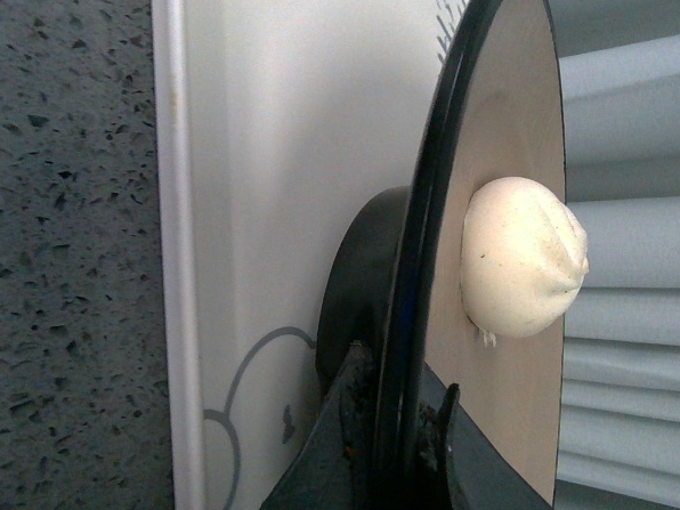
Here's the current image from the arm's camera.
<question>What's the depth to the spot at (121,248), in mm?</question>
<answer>Roughly 91 mm.</answer>
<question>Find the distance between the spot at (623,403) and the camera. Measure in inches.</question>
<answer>I'd estimate 12.6 in.</answer>
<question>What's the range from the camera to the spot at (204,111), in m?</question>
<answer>Its depth is about 0.103 m.</answer>
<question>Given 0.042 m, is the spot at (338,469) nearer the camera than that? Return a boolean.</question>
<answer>False</answer>
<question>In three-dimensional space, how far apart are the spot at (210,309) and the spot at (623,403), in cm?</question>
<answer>Roughly 32.7 cm in a straight line.</answer>
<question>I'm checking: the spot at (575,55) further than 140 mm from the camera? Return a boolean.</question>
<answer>True</answer>
